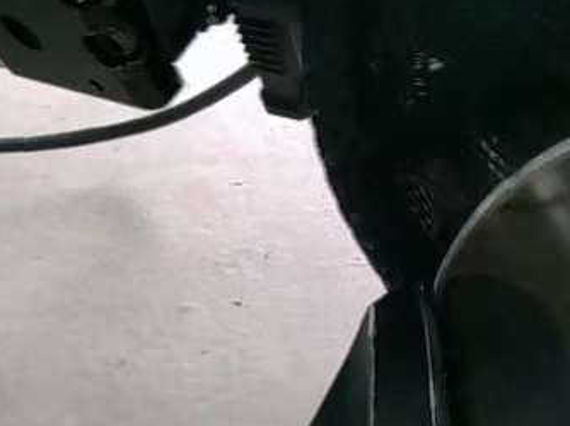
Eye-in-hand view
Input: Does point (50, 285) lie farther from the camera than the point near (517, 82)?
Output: Yes
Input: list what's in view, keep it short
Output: cable, black hardware, large dark mass, round-rimmed object, dark pointed piece, pale surface
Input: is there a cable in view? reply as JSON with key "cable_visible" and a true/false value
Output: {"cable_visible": true}
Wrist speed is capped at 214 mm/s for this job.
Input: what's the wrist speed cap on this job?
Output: The wrist speed cap is 214 mm/s.
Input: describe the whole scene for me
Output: A pale, lightly marked surface fills most of the left side, with a dark cable crossing the upper left to a ribbed black part. The upper right is taken up by a large black mass, and a round-rimmed object with a brownish and dark interior is cut off at the right edge. A dark pointed piece, probably part of the gripper, comes up from the bottom.
